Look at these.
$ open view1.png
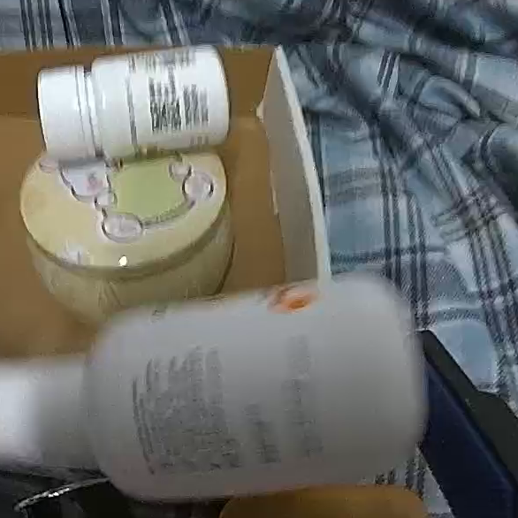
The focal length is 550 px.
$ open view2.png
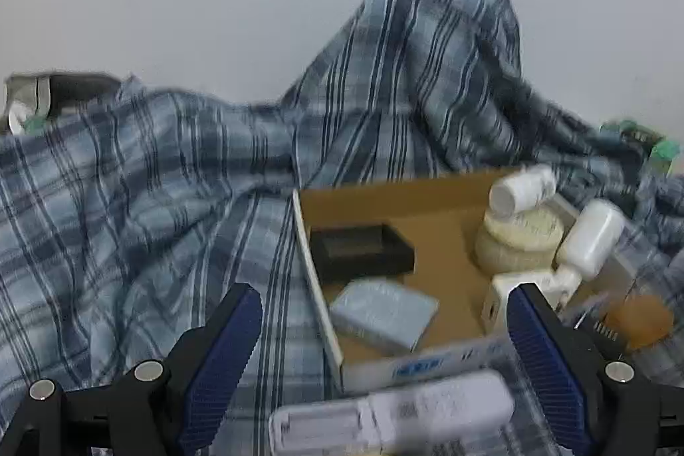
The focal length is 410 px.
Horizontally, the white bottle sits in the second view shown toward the right.
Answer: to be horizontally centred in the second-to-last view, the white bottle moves right.
